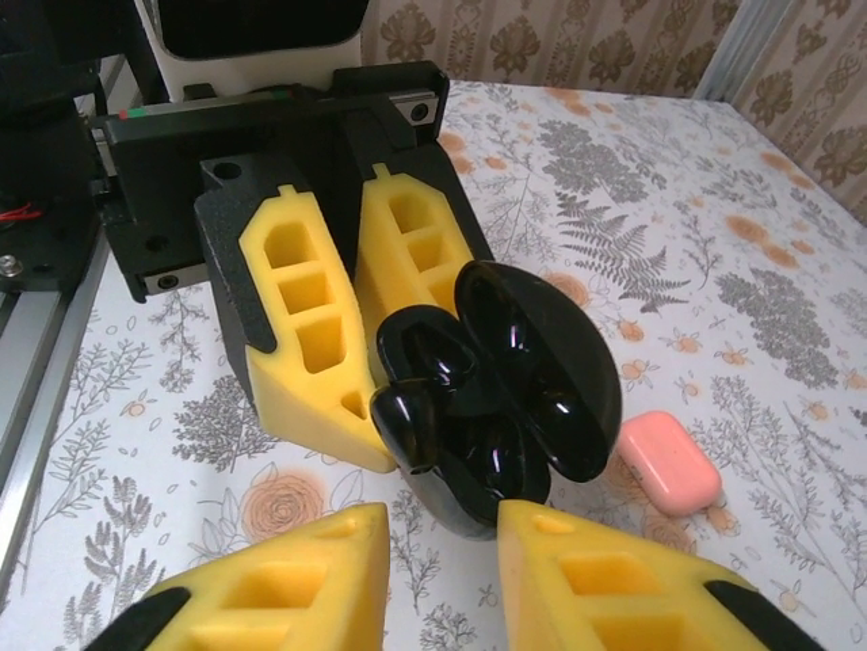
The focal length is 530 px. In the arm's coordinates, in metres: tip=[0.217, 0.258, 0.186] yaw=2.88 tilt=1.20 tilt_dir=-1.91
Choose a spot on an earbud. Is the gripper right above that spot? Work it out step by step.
Earbud: at (408, 425)
Where the gripper would land: (444, 526)
Gap right in the picture ≈ -0.008 m
Gap up in the picture ≈ 0.011 m
Picture right, in the arm's axes = (cos(yaw), sin(yaw)) = (cos(2.88), sin(2.88)) = (-0.966, 0.259)
Picture up, in the arm's axes = (-sin(yaw), cos(yaw)) = (-0.259, -0.966)
Move = gap right × picture right + gap up × picture up = -0.008 × (-0.966, 0.259) + 0.011 × (-0.259, -0.966) = (0.005, -0.013) m
Goal = tip + move = (0.217, 0.258) + (0.005, -0.013) = (0.222, 0.245) m
Distance to move = √(0.005² + (-0.013)²) = 0.014 m
Lined up (within 0.02 m)? 0.014 < 0.02, so yes
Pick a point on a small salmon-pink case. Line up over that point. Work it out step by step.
Small salmon-pink case: at (667, 463)
Where the gripper would land: (444, 526)
Gap right in the picture ≈ 0.157 m
Gap up in the picture ≈ 0.104 m
Picture right, in the arm's axes = (cos(yaw), sin(yaw)) = (cos(2.88), sin(2.88)) = (-0.966, 0.259)
Picture up, in the arm's axes = (-sin(yaw), cos(yaw)) = (-0.259, -0.966)
Move = gap right × picture right + gap up × picture up = 0.157 × (-0.966, 0.259) + 0.104 × (-0.259, -0.966) = (-0.179, -0.060) m
Goal = tip + move = (0.217, 0.258) + (-0.179, -0.060) = (0.038, 0.198) m
Distance to move = √((-0.179)² + (-0.060)²) = 0.189 m
Lined up to begin with (within 0.02 m)? 0.189 ≥ 0.02, so no
